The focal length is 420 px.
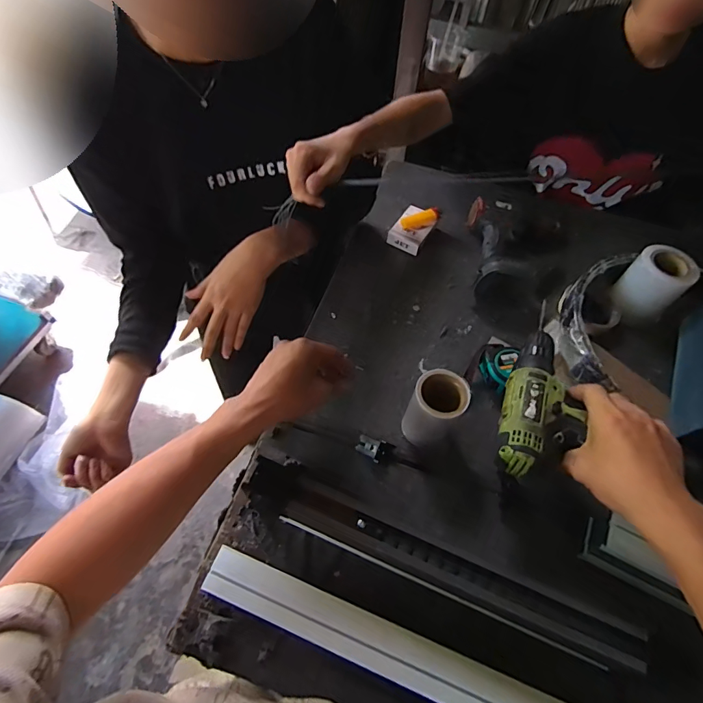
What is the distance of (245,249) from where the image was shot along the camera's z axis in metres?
0.575

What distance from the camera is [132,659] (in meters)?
1.367

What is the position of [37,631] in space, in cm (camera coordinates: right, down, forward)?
(-21.8, 19.4, 29.2)

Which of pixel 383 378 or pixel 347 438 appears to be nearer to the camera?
pixel 347 438

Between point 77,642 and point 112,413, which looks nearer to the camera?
point 112,413

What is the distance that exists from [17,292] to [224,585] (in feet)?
1.829

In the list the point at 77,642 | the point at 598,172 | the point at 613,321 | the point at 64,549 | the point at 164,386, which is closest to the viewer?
the point at 64,549

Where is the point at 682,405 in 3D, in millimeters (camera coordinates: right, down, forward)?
(425, 69, 540)

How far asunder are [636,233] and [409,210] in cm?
46.6

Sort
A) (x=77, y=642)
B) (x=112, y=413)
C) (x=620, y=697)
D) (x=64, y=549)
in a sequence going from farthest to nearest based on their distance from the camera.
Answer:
(x=77, y=642)
(x=112, y=413)
(x=620, y=697)
(x=64, y=549)

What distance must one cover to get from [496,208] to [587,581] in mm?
577

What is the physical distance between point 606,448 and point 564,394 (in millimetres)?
96

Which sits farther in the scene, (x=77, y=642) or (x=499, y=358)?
(x=77, y=642)

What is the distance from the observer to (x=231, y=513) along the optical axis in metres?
0.495

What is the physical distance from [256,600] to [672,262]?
0.729 meters

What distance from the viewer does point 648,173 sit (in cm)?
80.3

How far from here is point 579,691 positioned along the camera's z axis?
432 mm

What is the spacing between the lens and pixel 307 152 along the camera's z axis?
0.475 m

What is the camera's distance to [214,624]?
0.425 m

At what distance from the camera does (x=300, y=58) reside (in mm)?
536

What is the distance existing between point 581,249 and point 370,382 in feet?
1.649

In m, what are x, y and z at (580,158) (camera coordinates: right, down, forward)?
(0.434, -0.365, 0.797)

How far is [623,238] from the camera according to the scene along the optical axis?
2.705 feet
